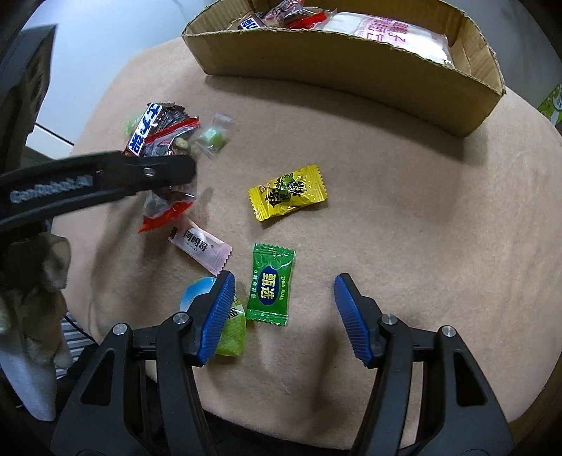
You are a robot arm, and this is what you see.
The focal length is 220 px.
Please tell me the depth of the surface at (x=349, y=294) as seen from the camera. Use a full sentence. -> By my estimate, the surface at (x=349, y=294) is 9.4 cm from the camera.
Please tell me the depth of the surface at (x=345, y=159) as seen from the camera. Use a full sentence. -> By my estimate, the surface at (x=345, y=159) is 13.5 cm from the camera.
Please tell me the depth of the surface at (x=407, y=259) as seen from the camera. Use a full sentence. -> By my estimate, the surface at (x=407, y=259) is 11.5 cm from the camera.
